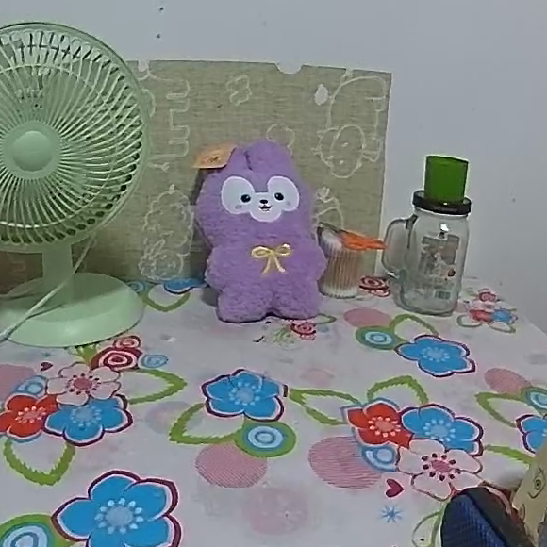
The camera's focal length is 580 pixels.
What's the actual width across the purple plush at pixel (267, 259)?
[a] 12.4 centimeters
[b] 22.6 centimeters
a
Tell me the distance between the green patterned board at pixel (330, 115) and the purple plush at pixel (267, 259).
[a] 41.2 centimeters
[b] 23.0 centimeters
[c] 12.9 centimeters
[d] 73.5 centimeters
b
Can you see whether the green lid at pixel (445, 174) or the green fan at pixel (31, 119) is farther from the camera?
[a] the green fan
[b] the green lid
b
